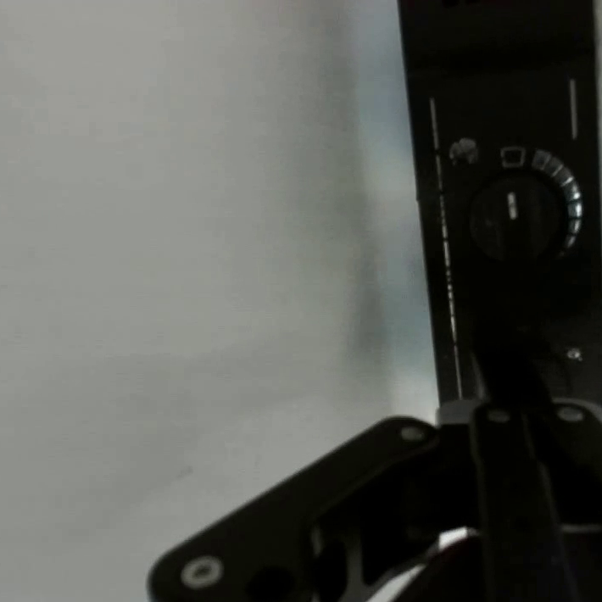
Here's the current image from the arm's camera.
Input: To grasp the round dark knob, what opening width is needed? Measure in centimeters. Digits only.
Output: 2.5
